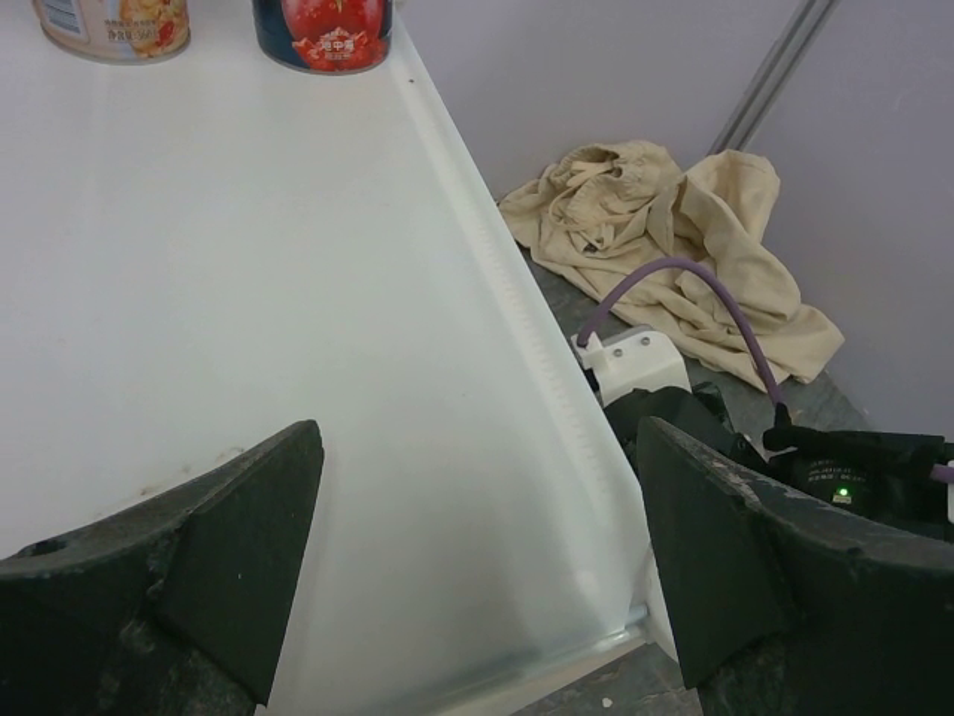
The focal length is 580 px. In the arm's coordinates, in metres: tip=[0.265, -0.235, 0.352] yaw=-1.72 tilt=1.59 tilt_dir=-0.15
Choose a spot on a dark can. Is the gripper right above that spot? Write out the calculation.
Dark can: pixel (316, 36)
Going straight down, the gripper lands at: (449, 492)
Offset right in the picture ≈ -0.081 m
Offset up in the picture ≈ 0.227 m
Picture right, in the arm's axes = (cos(yaw), sin(yaw)) = (cos(-1.72), sin(-1.72)) = (-0.149, -0.989)
Picture up, in the arm's axes = (-sin(yaw), cos(yaw)) = (0.989, -0.149)
Move = offset right × picture right + offset up × picture up = -0.081 × (-0.149, -0.989) + 0.227 × (0.989, -0.149) = (0.237, 0.046) m
New position = tip + move = (0.265, -0.235) + (0.237, 0.046) = (0.502, -0.189) m
Distance to move = √(0.237² + 0.046²) = 0.241 m
Lined up (within 0.02 m)? 0.241 ≥ 0.02, so no
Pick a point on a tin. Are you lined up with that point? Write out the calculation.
Tin: pixel (114, 30)
Going straight down, the gripper lands at: (449, 492)
Offset right in the picture ≈ -0.165 m
Offset up in the picture ≈ 0.201 m
Picture right, in the arm's axes = (cos(yaw), sin(yaw)) = (cos(-1.72), sin(-1.72)) = (-0.149, -0.989)
Picture up, in the arm's axes = (-sin(yaw), cos(yaw)) = (0.989, -0.149)
Move = offset right × picture right + offset up × picture up = -0.165 × (-0.149, -0.989) + 0.201 × (0.989, -0.149) = (0.223, 0.133) m
New position = tip + move = (0.265, -0.235) + (0.223, 0.133) = (0.488, -0.102) m
Distance to move = √(0.223² + 0.133²) = 0.260 m
Lined up (within 0.02 m)? 0.260 ≥ 0.02, so no
